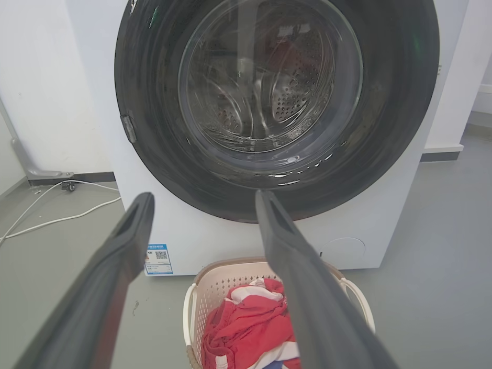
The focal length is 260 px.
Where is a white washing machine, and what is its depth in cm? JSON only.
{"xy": [266, 94], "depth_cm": 47.9}
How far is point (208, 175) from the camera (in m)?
0.49
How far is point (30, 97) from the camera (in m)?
1.02
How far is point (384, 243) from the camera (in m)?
0.60
